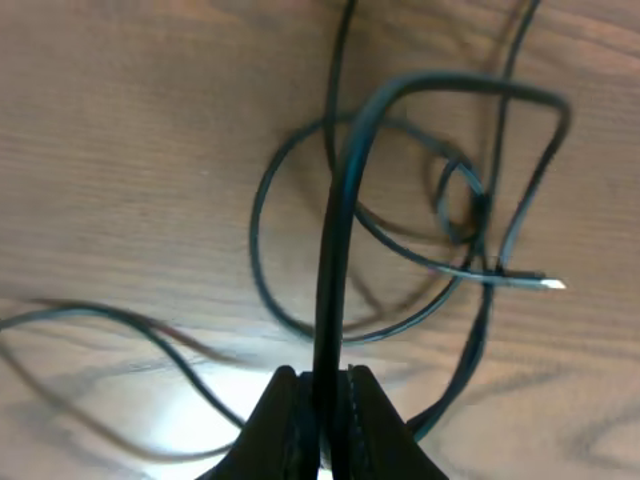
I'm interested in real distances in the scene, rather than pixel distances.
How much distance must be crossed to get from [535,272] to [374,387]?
0.207 metres

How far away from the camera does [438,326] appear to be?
0.246 meters

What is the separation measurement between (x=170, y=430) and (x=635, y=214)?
11.71 inches

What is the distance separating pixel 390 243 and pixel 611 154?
0.487ft

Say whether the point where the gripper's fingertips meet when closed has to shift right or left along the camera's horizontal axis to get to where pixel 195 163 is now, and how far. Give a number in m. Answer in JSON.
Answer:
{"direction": "left", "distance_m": 0.067}

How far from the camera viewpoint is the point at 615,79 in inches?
10.19

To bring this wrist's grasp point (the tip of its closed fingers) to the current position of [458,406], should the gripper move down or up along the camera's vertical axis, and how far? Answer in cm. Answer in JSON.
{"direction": "down", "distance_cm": 6.2}

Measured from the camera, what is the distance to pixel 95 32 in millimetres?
227

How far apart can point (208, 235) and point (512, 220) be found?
17.3 cm

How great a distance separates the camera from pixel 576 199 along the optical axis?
10.06 inches

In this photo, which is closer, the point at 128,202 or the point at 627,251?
the point at 128,202

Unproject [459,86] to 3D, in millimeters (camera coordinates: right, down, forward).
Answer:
(80, -89, 248)

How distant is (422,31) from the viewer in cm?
24.6

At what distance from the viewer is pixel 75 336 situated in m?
0.224

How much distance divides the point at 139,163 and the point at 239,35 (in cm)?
8.8

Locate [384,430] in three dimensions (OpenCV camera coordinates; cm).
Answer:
(1.0, 3.0, 6.7)

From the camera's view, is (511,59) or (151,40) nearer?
(151,40)

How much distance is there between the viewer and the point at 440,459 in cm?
24.6

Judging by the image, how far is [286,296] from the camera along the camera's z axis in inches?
9.29

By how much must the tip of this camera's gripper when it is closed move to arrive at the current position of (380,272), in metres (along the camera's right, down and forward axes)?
(0.034, -0.016, 0.147)

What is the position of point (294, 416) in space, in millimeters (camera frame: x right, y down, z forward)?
(-5, 31, 75)

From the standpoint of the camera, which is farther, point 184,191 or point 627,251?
point 627,251

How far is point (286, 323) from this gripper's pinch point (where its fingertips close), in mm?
142

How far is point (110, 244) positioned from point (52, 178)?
0.045m

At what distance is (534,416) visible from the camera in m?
0.252
